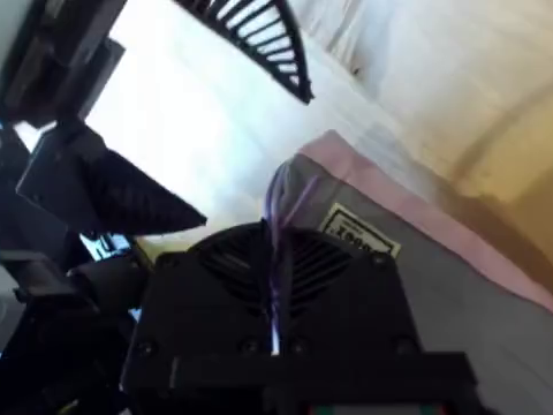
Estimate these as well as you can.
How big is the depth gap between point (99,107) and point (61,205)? Approx. 22.7 centimetres.
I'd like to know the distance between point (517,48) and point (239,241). Approx. 19.4 centimetres.
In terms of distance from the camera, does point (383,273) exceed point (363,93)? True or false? False.
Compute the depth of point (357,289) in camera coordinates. Approx. 12.8 centimetres.
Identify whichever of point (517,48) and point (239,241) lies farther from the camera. Point (517,48).
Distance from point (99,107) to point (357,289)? Approx. 42.8 centimetres.
